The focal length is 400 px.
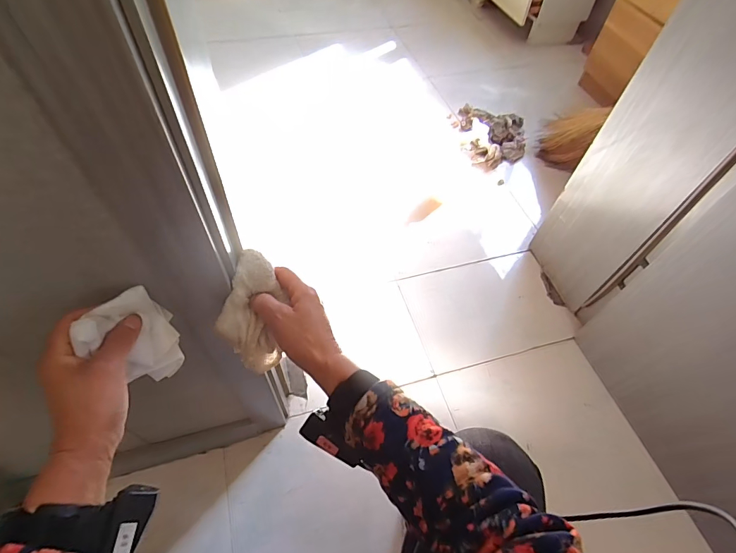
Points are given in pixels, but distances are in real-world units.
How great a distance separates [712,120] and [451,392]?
709mm

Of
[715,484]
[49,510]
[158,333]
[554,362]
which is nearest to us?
[49,510]

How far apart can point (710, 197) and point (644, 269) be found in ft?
0.638

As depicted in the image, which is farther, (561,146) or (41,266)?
(561,146)

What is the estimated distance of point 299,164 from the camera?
1.376 meters

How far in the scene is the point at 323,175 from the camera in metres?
1.382

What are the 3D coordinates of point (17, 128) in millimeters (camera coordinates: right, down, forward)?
(-225, -95, 254)

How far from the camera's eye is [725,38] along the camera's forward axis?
61.5 centimetres

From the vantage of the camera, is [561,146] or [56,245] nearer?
[56,245]

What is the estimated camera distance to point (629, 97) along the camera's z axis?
795 mm

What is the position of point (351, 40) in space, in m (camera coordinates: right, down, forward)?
(-0.077, -1.099, 1.851)

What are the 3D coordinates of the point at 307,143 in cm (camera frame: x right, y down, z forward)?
(-21.7, -47.3, 141.4)

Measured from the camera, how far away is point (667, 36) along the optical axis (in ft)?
2.294

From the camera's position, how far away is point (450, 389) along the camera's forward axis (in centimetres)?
94.4

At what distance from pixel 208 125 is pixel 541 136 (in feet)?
3.833

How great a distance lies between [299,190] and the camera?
4.429ft

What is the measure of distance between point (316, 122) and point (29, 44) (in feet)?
4.445

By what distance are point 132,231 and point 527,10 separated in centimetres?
204.9

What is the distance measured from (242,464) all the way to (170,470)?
14.0 cm

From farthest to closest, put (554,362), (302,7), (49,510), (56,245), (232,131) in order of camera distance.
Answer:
1. (302,7)
2. (232,131)
3. (554,362)
4. (56,245)
5. (49,510)

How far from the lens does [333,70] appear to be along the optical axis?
1669 millimetres

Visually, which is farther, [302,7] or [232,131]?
[302,7]

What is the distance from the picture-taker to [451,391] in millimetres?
942
